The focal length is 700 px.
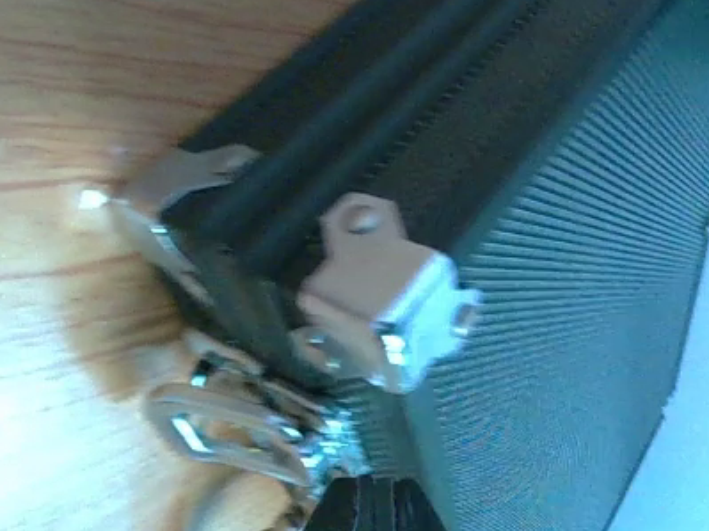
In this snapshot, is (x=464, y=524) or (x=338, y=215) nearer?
(x=338, y=215)

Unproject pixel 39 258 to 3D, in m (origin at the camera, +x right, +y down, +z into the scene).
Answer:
(-0.054, -0.001, 0.120)

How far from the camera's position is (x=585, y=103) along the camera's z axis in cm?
13.1

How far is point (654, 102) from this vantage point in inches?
6.65

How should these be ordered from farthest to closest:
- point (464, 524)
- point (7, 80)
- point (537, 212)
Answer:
1. point (464, 524)
2. point (537, 212)
3. point (7, 80)

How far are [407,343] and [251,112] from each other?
0.212 feet

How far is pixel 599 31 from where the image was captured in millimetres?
141

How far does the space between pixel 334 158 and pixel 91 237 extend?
0.154 ft

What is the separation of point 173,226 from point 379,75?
1.98 inches

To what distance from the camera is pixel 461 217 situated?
10.4 cm

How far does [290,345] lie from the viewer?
113 mm

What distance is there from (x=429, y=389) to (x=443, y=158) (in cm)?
3.8

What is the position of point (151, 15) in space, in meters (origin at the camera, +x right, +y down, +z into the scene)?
(-0.035, -0.044, 0.121)

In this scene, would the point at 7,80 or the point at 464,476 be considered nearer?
the point at 7,80

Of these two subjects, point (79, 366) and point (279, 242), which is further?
point (79, 366)

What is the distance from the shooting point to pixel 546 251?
0.137 meters

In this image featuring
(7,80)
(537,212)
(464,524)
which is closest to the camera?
(7,80)

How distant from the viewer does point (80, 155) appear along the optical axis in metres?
0.120

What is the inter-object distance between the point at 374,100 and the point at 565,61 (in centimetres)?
3.9

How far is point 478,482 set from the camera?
153 mm

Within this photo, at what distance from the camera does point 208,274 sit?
0.117 meters

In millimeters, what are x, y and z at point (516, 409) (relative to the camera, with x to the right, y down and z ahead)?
(38, 33, 161)

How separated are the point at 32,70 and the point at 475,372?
3.56 inches
